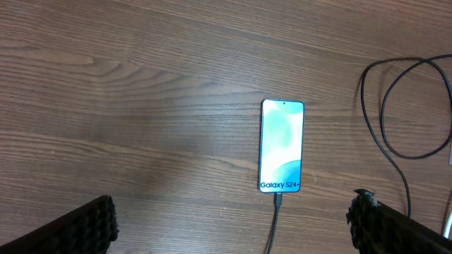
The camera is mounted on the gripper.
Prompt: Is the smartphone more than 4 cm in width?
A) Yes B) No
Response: A

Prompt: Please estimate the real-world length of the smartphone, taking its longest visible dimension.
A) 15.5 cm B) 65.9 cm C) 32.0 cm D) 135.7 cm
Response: A

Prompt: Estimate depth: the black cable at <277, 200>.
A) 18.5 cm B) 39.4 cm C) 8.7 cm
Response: B

